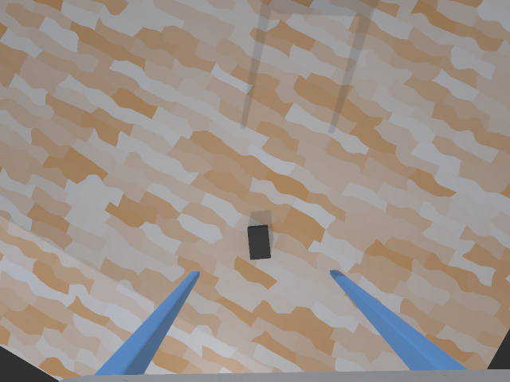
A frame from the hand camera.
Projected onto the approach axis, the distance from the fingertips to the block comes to 93 mm.
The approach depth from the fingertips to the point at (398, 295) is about 100 mm.
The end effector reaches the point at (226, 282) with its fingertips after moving 47 mm left, 63 mm down and 110 mm forward.
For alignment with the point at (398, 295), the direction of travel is right.
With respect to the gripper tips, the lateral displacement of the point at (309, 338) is 69 mm right.
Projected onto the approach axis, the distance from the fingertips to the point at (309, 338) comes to 105 mm.
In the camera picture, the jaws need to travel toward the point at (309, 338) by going down.
